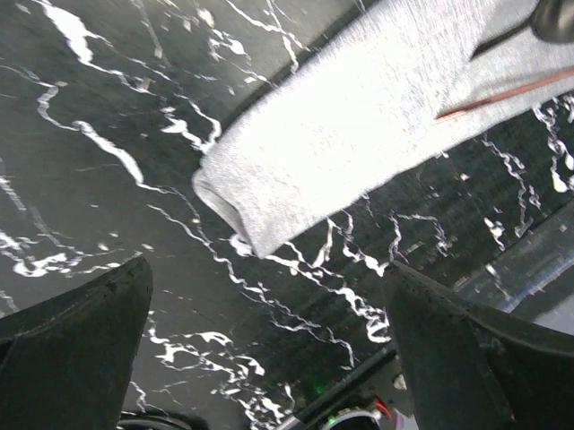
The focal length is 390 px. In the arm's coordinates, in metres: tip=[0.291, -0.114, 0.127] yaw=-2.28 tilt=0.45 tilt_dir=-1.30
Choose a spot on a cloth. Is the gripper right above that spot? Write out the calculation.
Cloth: at (341, 129)
Going straight down, the gripper lands at: (224, 170)
Offset right in the picture ≈ 0.067 m
Offset up in the picture ≈ 0.025 m
Picture right, in the arm's axes = (cos(yaw), sin(yaw)) = (cos(-2.28), sin(-2.28)) = (-0.651, -0.759)
Picture up, in the arm's axes = (-sin(yaw), cos(yaw)) = (0.759, -0.651)
Move = offset right · picture right + offset up · picture up = 0.067 · (-0.651, -0.759) + 0.025 · (0.759, -0.651) = (-0.025, -0.067) m
Target = tip + move = (0.291, -0.114) + (-0.025, -0.067) = (0.266, -0.181) m
Distance to move = √((-0.025)² + (-0.067)²) = 0.072 m
Lined up (within 0.02 m)? 0.072 ≥ 0.02, so no
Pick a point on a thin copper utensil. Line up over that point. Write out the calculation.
Thin copper utensil: at (451, 114)
Going straight down, the gripper lands at: (224, 170)
Offset right in the picture ≈ 0.143 m
Offset up in the picture ≈ 0.028 m
Picture right, in the arm's axes = (cos(yaw), sin(yaw)) = (cos(-2.28), sin(-2.28)) = (-0.651, -0.759)
Picture up, in the arm's axes = (-sin(yaw), cos(yaw)) = (0.759, -0.651)
Move = offset right · picture right + offset up · picture up = 0.143 · (-0.651, -0.759) + 0.028 · (0.759, -0.651) = (-0.072, -0.127) m
Target = tip + move = (0.291, -0.114) + (-0.072, -0.127) = (0.219, -0.241) m
Distance to move = √((-0.072)² + (-0.127)²) = 0.146 m
Already lined up (within 0.02 m)? 0.146 ≥ 0.02, so no
